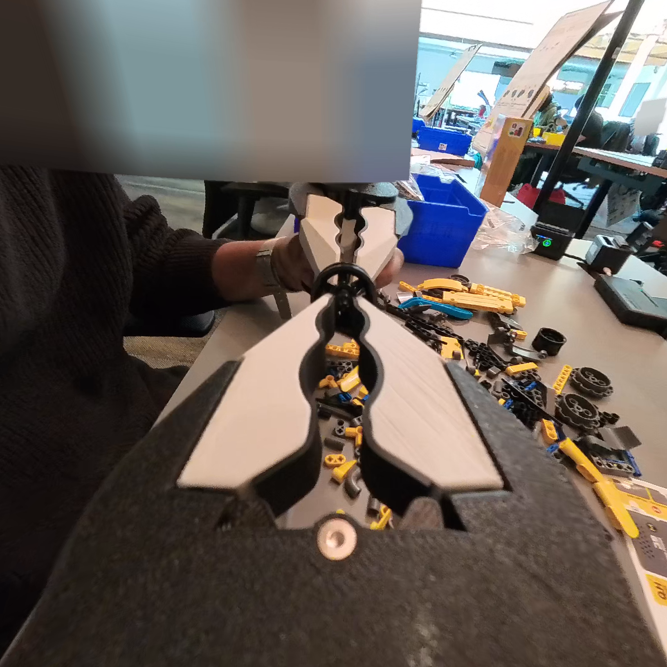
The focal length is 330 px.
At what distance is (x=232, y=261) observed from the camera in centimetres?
38.0

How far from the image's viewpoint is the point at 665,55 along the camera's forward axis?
4.421 metres

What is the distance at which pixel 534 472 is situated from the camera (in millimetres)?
65

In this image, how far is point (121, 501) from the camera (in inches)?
2.46

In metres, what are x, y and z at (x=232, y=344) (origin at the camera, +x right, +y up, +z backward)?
(-0.104, -0.011, -0.347)

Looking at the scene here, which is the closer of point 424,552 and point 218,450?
point 424,552

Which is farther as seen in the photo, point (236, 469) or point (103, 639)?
point (236, 469)

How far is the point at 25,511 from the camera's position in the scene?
0.751 ft

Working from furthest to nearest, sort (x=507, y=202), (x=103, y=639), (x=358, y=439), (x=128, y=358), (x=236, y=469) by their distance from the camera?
(x=507, y=202), (x=128, y=358), (x=358, y=439), (x=236, y=469), (x=103, y=639)

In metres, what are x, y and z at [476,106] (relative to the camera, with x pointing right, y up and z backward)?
(2.128, 3.367, -4.788)

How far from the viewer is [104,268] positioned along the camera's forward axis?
32.1 cm

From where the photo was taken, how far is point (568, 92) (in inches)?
169.66

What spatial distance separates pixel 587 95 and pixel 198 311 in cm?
167.0

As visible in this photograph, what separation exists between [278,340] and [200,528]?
5.7cm

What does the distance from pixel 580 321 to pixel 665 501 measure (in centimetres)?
27.1

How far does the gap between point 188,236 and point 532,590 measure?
46.4cm

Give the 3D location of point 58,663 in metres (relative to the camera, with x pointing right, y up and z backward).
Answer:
(-0.034, -0.041, -0.043)

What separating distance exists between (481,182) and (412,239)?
1.963ft

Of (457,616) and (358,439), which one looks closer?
(457,616)

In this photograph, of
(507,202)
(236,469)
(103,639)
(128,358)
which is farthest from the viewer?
(507,202)

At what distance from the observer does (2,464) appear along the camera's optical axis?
22.4 cm

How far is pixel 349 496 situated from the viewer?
229 mm

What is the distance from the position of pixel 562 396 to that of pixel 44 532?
1.412ft
